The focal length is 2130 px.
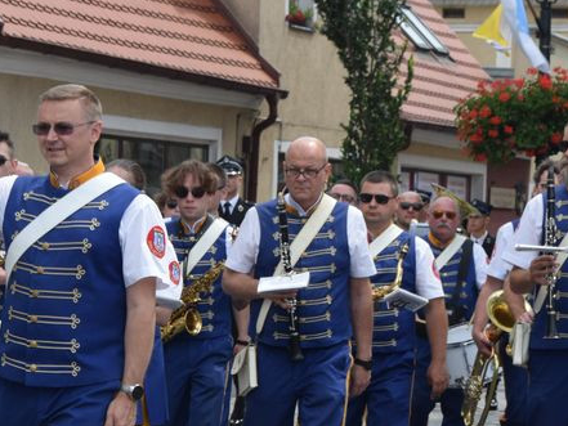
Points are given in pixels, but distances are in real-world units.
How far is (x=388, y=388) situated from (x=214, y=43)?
675 inches

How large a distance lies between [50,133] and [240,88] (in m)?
20.2

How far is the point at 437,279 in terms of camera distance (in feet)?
37.0

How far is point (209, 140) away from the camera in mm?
27347

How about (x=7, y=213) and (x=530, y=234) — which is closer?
(x=7, y=213)

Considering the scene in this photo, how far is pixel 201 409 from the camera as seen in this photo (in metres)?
10.7

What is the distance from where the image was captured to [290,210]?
31.8 feet

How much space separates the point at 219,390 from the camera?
10.8 metres

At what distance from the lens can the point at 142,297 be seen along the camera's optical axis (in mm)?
7035

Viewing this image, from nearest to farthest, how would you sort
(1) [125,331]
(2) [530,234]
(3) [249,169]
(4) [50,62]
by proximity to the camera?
1. (1) [125,331]
2. (2) [530,234]
3. (4) [50,62]
4. (3) [249,169]

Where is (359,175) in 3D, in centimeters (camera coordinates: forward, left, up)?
(2490, -88, 43)

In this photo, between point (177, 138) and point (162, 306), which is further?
point (177, 138)

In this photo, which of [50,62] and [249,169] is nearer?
[50,62]

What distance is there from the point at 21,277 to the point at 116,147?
17996 millimetres

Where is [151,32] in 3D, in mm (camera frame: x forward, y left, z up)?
(26065, 1621, 2202)

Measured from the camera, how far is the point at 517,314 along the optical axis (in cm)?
955

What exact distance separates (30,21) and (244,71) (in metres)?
5.02

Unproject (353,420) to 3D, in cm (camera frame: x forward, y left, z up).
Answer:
(1081, -35, -105)

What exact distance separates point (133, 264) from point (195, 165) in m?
3.93

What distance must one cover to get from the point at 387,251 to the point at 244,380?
1.73 m

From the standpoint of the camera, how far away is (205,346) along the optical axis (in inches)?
428

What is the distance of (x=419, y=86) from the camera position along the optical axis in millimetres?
32857

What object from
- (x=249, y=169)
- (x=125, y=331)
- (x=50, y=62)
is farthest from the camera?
(x=249, y=169)
